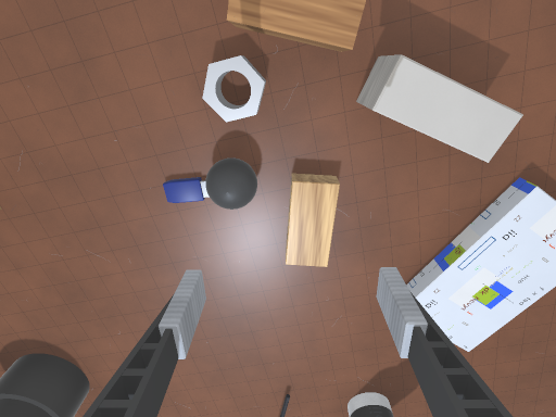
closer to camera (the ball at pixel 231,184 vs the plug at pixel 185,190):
the ball
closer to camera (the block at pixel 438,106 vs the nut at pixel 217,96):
the block
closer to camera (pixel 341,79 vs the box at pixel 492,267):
pixel 341,79
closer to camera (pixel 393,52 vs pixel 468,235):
pixel 393,52
